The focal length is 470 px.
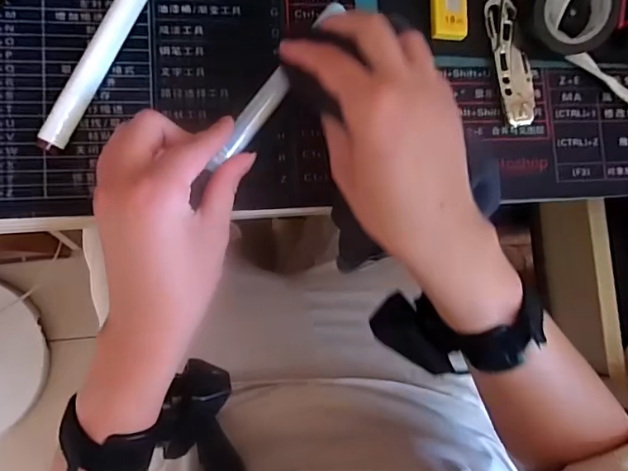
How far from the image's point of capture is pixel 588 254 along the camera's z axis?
0.42m

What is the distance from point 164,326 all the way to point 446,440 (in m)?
0.30

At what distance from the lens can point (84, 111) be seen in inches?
11.06

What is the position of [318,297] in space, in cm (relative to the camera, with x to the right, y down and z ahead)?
(0.5, 6.5, 49.1)

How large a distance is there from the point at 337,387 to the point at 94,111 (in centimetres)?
32.5

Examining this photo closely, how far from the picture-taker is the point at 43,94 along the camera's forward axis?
281mm

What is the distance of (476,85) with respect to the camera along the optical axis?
1.081ft

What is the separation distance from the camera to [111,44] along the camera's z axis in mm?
283

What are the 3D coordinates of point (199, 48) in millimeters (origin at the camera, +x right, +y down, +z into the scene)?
(-74, -121, 300)

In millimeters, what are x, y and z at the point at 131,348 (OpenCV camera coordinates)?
(-96, 60, 246)

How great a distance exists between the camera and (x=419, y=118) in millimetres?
250

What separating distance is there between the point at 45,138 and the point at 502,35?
0.30 m

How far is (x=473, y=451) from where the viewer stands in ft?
1.40

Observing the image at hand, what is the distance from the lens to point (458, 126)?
0.900ft

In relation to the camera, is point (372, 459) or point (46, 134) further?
point (372, 459)

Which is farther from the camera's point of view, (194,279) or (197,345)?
(197,345)

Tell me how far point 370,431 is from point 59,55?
1.250 ft

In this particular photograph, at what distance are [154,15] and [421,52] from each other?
0.17 metres

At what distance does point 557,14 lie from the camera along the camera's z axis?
0.33 meters

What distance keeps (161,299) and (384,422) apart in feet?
0.90

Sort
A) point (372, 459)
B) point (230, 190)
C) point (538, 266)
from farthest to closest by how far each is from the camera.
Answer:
point (538, 266), point (372, 459), point (230, 190)

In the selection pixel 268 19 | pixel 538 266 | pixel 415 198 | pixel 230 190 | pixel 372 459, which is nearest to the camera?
pixel 415 198

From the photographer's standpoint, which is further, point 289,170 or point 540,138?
point 540,138
